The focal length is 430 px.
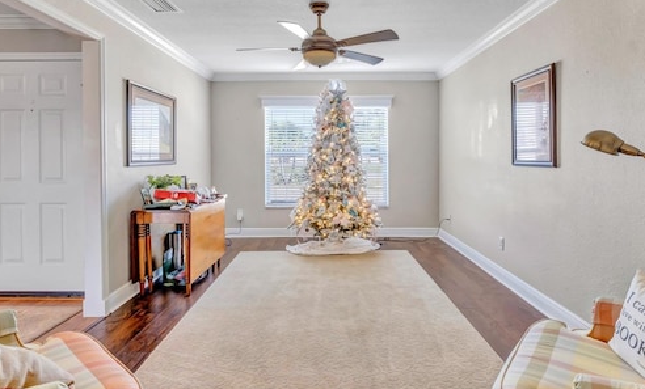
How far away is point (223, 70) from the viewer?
6.29 metres

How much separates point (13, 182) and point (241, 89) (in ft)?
11.4

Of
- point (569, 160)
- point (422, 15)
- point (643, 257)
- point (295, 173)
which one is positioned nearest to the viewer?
point (643, 257)

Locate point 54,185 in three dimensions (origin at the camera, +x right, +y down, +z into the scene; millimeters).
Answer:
(-2424, -86, 3890)

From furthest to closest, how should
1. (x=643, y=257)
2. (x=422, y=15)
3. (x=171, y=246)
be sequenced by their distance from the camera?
1. (x=171, y=246)
2. (x=422, y=15)
3. (x=643, y=257)

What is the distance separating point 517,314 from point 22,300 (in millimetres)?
4257

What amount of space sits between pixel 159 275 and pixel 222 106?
309 cm

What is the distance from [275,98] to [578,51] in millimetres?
4457

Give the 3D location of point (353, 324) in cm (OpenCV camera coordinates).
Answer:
(23, 96, 319)

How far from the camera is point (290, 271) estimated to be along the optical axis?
468cm

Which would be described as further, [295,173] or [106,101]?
[295,173]

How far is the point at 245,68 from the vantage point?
6.17 meters

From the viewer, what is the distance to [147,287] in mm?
4100

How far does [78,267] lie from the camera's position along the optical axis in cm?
392

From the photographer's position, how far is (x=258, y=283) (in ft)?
14.0

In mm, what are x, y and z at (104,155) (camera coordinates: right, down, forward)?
(-1750, -318, 3438)

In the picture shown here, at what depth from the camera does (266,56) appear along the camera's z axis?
5.35 m

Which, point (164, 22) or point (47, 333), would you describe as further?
point (164, 22)

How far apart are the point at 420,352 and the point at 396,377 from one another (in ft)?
1.18

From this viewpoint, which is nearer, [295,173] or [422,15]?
[422,15]

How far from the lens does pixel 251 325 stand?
3199 millimetres

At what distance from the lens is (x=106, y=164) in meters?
3.48

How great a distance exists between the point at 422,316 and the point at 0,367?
8.91ft
